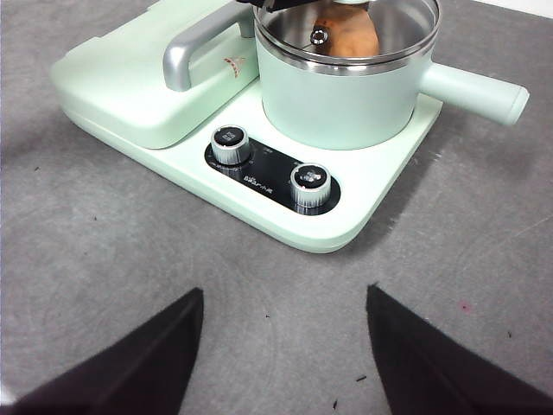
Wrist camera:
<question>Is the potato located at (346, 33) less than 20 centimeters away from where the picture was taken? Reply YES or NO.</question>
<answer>NO</answer>
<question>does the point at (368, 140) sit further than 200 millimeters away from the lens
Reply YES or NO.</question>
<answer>YES</answer>
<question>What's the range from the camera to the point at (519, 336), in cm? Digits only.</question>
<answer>30.5</answer>
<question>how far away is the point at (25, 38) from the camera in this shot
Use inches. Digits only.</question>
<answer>23.5</answer>
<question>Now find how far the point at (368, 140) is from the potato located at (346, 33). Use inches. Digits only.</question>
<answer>3.7</answer>
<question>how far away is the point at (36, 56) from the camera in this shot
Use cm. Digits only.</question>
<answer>56.3</answer>
